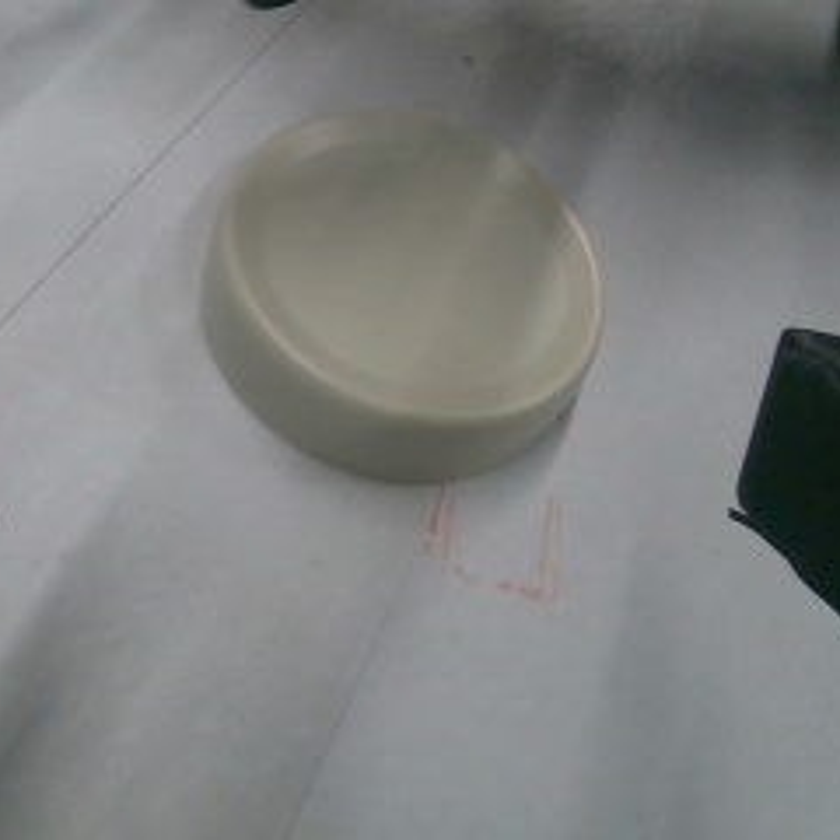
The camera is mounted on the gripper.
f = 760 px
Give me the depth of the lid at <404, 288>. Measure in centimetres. It's about 14.9 cm away.
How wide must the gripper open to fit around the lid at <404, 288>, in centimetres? Looks like 7.8 cm.
